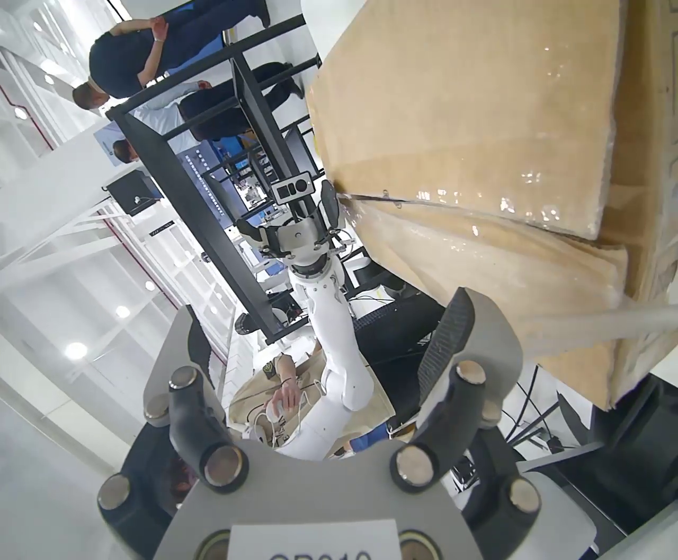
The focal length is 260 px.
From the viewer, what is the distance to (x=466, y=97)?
0.342ft

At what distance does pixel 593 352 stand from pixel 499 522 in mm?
119

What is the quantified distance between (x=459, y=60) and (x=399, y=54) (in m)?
0.044

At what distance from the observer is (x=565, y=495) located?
383 mm

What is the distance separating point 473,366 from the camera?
7.4 centimetres

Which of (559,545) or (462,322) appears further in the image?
(559,545)

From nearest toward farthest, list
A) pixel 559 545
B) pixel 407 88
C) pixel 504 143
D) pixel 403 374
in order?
1. pixel 504 143
2. pixel 407 88
3. pixel 559 545
4. pixel 403 374

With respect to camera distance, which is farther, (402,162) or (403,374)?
(403,374)

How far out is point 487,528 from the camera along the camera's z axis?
5.6 centimetres

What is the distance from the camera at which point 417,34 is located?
0.362ft

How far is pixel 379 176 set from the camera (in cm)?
21.2

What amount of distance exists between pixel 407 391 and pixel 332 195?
762 mm

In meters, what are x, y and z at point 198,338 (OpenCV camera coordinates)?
(-0.052, 0.022, 0.100)

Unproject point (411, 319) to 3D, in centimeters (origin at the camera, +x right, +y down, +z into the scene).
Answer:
(29.3, 14.1, 94.6)

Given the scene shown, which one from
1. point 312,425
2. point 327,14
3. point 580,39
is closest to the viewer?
point 580,39

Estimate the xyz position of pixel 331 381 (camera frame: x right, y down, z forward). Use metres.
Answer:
(-0.003, 0.221, 0.572)

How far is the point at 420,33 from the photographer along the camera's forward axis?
108mm

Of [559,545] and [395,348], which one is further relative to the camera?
[395,348]

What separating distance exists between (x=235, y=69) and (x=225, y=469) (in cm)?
88.3

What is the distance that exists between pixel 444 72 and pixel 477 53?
0.020 metres

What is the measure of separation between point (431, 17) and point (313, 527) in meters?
0.175

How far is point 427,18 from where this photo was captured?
0.100 metres

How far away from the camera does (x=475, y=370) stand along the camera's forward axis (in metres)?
0.074
